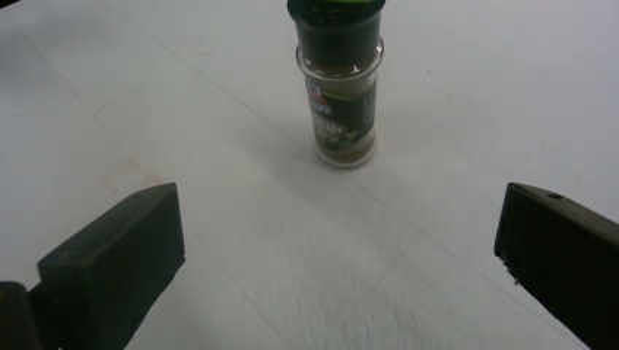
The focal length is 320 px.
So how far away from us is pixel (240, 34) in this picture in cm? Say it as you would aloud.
thirty-one centimetres

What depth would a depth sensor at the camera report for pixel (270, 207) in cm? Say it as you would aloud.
twenty centimetres

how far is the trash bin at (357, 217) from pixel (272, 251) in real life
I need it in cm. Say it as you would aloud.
can't see any trash bin

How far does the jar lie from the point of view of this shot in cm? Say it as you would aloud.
fifteen centimetres

